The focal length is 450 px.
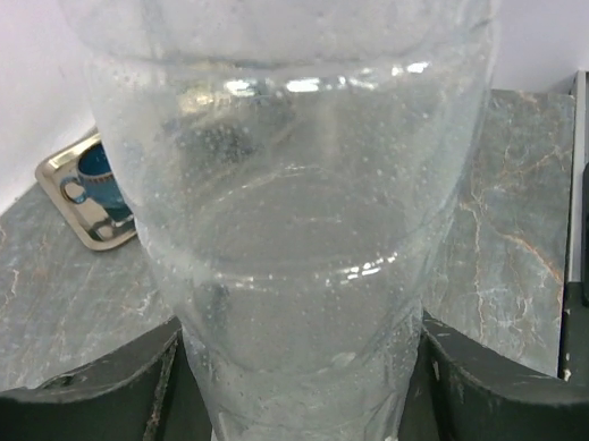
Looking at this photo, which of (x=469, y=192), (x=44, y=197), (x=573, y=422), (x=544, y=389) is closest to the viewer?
(x=573, y=422)

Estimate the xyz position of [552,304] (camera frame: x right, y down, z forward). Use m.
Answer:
(0.240, 0.078, 0.400)

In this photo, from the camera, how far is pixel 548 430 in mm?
46

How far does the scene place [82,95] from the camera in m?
0.761

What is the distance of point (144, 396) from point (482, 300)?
0.401 metres

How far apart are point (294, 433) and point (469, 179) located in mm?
508

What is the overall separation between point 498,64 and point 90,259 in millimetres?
631

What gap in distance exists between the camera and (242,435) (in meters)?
0.076

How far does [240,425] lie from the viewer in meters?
0.075

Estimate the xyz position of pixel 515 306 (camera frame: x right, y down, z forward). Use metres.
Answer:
(0.208, 0.081, 0.405)

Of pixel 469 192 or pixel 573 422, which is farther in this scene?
pixel 469 192

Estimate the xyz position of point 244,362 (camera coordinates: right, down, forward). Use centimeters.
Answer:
(-0.8, 2.2, 6.9)

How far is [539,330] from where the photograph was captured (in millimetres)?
385

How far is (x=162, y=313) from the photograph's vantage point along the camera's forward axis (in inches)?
18.51

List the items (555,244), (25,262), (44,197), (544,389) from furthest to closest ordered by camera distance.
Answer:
(44,197) > (25,262) > (555,244) > (544,389)

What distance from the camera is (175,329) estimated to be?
107mm

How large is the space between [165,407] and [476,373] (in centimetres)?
5.9

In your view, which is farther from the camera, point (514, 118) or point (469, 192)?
point (514, 118)

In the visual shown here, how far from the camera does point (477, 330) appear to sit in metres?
0.396

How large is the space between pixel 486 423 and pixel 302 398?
0.091ft

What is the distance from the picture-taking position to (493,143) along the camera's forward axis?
56.4cm

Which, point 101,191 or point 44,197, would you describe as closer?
point 101,191

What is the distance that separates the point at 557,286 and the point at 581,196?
0.130 meters
